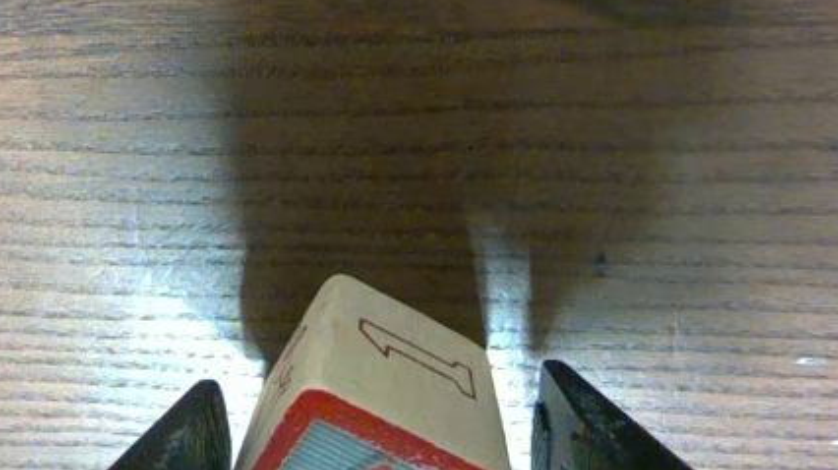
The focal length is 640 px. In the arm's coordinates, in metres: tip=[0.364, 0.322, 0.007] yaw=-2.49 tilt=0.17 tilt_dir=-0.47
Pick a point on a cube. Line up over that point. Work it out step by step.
Cube: pixel (374, 469)
Spot straight below the gripper: (364, 428)
Offset right in the picture ≈ 0.003 m
Offset up in the picture ≈ 0.002 m
Picture right, in the arm's axes = (cos(yaw), sin(yaw)) = (cos(-2.49), sin(-2.49)) = (-0.795, -0.606)
Picture up, in the arm's axes = (-sin(yaw), cos(yaw)) = (0.606, -0.795)
Move = offset right * picture right + offset up * picture up = 0.003 * (-0.795, -0.606) + 0.002 * (0.606, -0.795) = (-0.001, -0.003) m
New position = tip + move = (0.364, 0.322) + (-0.001, -0.003) = (0.363, 0.319) m
Distance to move = sqrt((-0.001)^2 + (-0.003)^2) = 0.003 m
Lined up already (within 0.02 m)? 0.003 < 0.02, so yes
